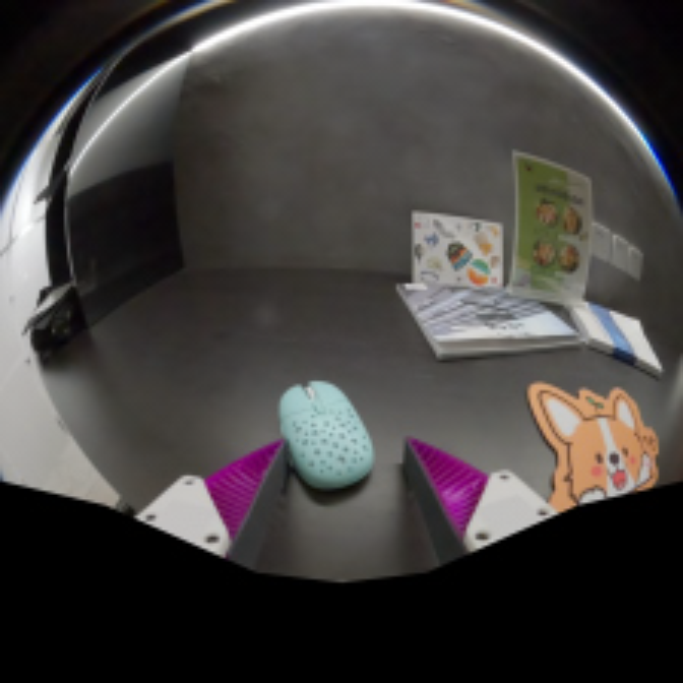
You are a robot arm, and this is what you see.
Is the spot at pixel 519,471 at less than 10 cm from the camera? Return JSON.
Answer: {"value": false}
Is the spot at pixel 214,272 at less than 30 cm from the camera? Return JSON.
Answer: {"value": false}
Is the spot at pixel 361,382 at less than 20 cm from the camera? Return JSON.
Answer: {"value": false}
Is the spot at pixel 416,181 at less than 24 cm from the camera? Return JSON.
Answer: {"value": false}
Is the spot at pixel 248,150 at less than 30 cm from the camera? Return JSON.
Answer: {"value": false}
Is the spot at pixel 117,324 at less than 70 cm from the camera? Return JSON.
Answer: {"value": true}
